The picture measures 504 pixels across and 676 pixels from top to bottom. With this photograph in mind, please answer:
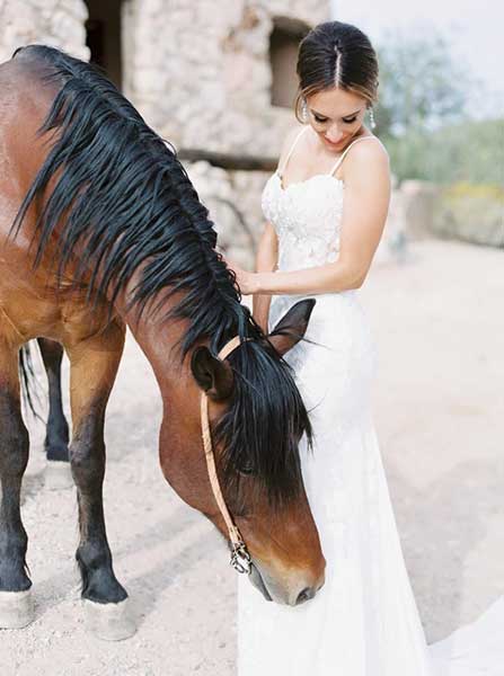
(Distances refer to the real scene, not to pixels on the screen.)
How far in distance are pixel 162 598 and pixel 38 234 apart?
1302mm

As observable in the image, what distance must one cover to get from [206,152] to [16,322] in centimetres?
600

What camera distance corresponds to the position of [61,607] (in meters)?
2.40

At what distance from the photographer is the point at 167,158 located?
1.87 meters

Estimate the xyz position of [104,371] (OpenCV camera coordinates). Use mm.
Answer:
(-443, 100, 2275)

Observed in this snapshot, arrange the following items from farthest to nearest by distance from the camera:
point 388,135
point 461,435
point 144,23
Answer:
point 388,135
point 144,23
point 461,435

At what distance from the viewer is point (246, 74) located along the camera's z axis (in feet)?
26.5

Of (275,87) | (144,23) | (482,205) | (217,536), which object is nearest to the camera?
(217,536)

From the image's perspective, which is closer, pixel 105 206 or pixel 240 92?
pixel 105 206

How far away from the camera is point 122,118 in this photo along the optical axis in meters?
1.90

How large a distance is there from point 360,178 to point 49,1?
4.84m

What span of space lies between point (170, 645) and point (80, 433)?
0.69m

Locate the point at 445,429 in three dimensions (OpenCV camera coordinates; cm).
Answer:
(118, 56, 461)

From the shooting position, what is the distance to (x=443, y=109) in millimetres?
21047

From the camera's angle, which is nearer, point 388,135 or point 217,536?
point 217,536

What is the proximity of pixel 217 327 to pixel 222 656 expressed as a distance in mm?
1178

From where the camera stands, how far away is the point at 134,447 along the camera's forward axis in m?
3.75

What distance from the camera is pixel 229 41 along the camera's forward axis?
7.94 metres

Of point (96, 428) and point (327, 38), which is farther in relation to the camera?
point (96, 428)

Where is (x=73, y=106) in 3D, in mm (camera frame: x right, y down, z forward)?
(-449, -585, 1914)

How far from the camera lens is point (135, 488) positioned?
3352 millimetres

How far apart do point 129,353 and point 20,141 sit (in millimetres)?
3541

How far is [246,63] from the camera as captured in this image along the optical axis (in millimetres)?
8078
